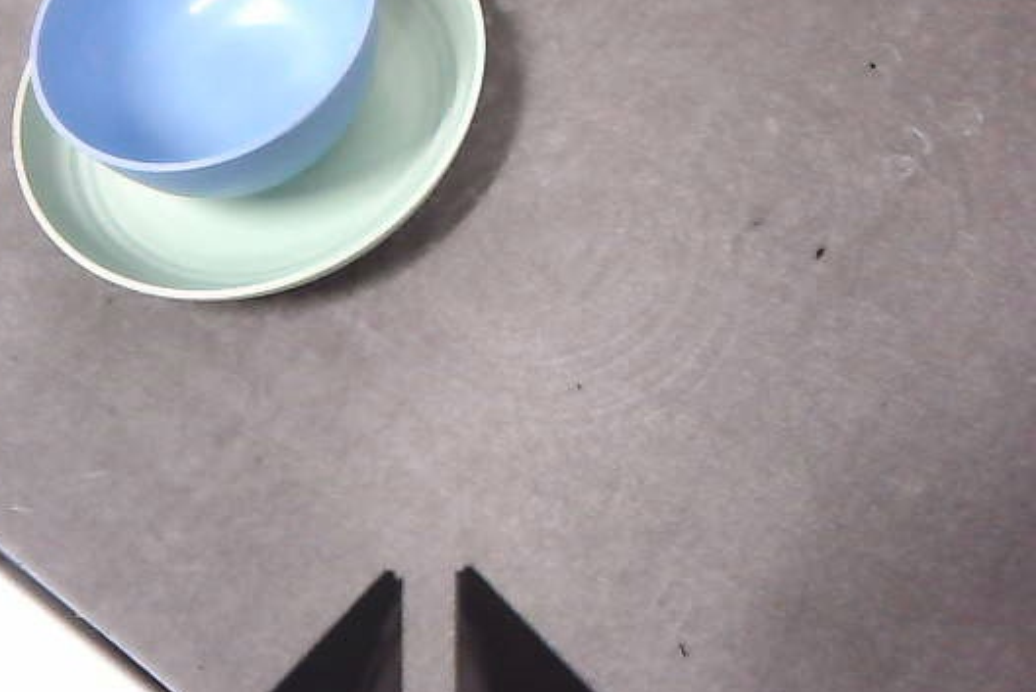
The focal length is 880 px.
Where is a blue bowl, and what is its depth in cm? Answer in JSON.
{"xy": [202, 48], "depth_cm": 38.1}
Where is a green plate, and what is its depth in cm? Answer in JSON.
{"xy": [149, 242], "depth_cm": 36.3}
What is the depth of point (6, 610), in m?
0.33
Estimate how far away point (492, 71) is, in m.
0.37
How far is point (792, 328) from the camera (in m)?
0.31
